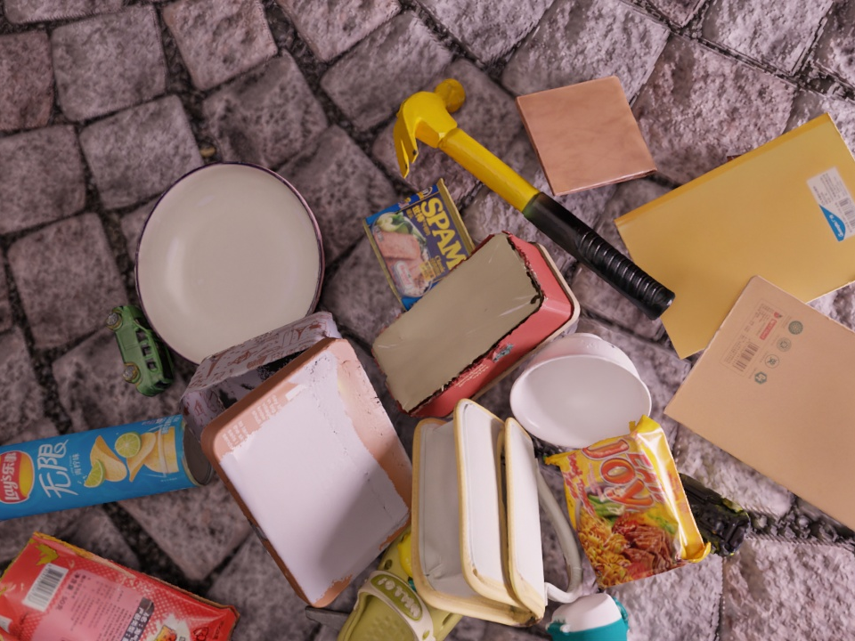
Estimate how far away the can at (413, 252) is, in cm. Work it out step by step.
Edge pixels: (367, 217), (413, 304)
True size across the line of sight ≈ 9.1 cm
Apparent size = √((413 − 367)² + (304 − 217)²) = 98 px
Focal length ≈ 820 px
Distance = focal length × true size / apparent size = 820 × 9.1 / 98 = 76.1 cm
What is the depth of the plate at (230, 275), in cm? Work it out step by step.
Edge pixels: (199, 167), (199, 363)
True size across the line of sight ≈ 18.2 cm
Apparent size = 363 − 167 = 196 px
Distance = focal length × true size / apparent size = 820 × 18.2 / 196 = 76.1 cm
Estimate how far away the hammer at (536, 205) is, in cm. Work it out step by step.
Edge pixels: (420, 92), (651, 317)
True size across the line of sight ≈ 29.0 cm
Apparent size = √((651 − 420)² + (317 − 92)²) = 322 px
Distance = focal length × true size / apparent size = 820 × 29.0 / 322 = 73.9 cm
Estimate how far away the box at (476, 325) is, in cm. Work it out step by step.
Edge pixels: (388, 389), (556, 266)
True size across the line of sight ≈ 17.5 cm
Apparent size = √((556 − 388)² + (389 − 266)²) = 208 px
Distance = focal length × true size / apparent size = 820 × 17.5 / 208 = 69.0 cm
